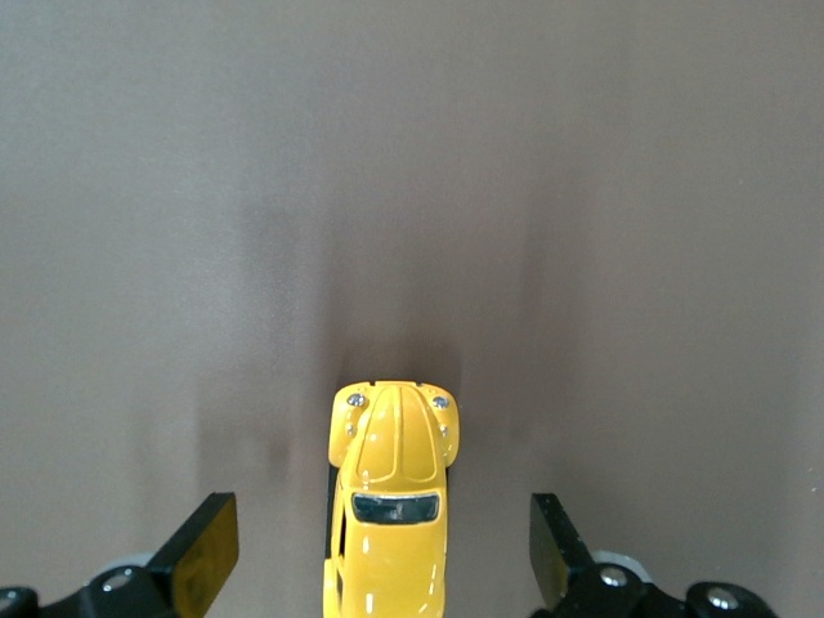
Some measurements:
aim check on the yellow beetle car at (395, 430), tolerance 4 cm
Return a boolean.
true
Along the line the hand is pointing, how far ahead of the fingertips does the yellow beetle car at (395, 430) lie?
0.5 in
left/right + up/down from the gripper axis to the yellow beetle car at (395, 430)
0.1 in to the right / 0.8 in up
